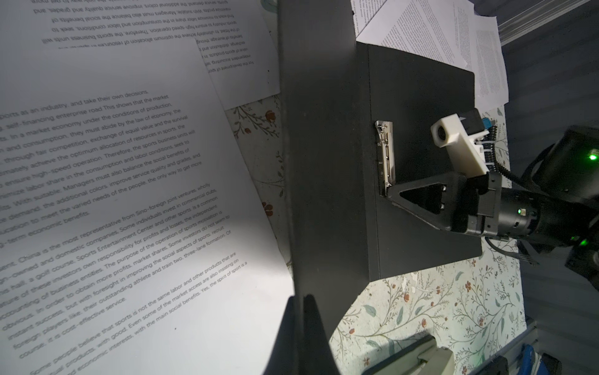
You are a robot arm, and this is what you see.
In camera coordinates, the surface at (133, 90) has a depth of 6.6 inches.
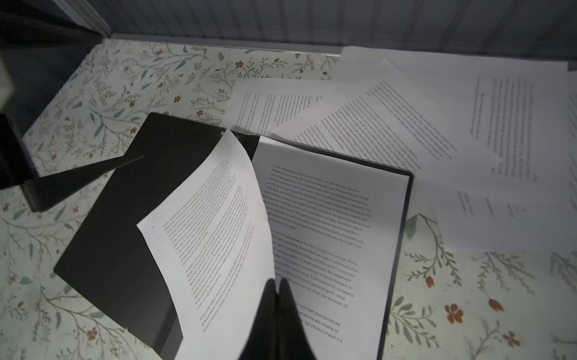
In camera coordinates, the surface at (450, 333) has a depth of 8.0 inches.
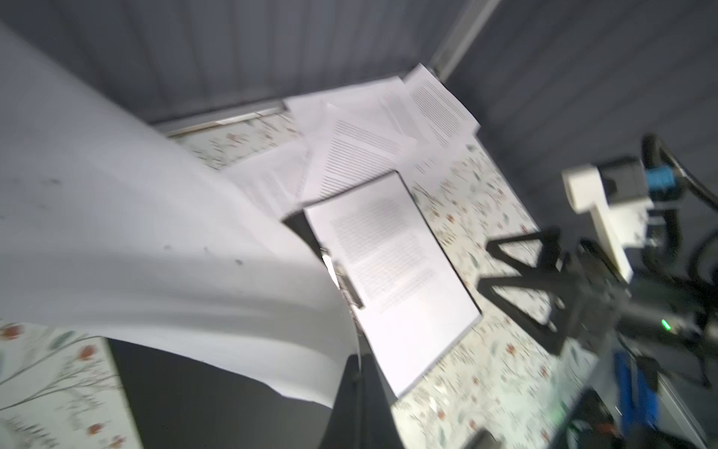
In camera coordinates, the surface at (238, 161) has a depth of 16.4 inches.
